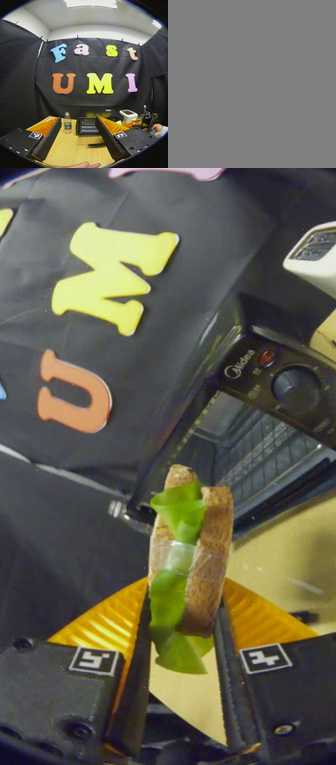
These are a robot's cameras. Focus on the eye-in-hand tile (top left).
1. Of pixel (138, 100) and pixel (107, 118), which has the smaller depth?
Pixel (107, 118)
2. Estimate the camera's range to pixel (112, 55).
951 mm
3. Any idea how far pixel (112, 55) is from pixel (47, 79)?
964 mm
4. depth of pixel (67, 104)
830 mm
